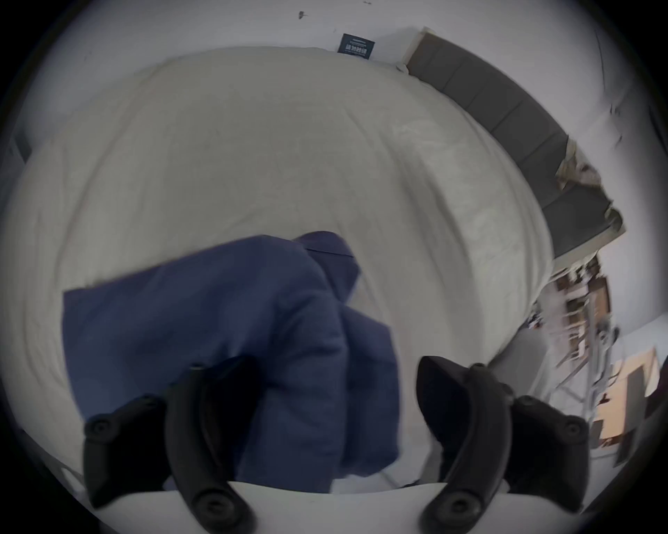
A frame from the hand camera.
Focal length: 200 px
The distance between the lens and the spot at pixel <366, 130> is 219 millimetres.
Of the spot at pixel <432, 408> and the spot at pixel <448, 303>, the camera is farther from the spot at pixel <448, 303>.
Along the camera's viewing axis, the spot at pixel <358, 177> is 190 millimetres out.
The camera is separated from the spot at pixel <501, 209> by 295 millimetres.
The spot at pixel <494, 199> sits 293 millimetres from the camera.
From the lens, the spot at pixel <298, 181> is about 166 millimetres away.
